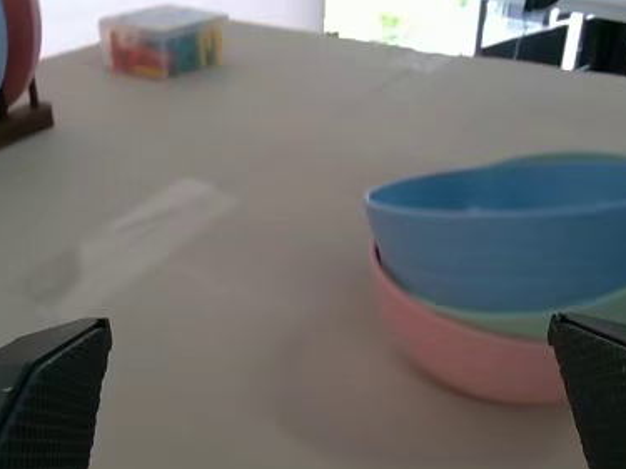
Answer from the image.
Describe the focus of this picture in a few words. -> Soft and blurry overall
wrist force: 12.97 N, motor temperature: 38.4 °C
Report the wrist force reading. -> The wrist force reads 12.97 N.
distance camera the pink bowl at x=474, y=359
(Unit: mm) -> 269
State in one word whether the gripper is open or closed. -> Open
Tell me if the spot at x=206, y=72 is beyond 1700 mm from the camera. Reply YES or NO. -> NO
How far does the spot at x=414, y=319 sit from the pink bowl at x=474, y=359? (Unit: mm) -> 29
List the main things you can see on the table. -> Bowls, a colorful box, part of a rack
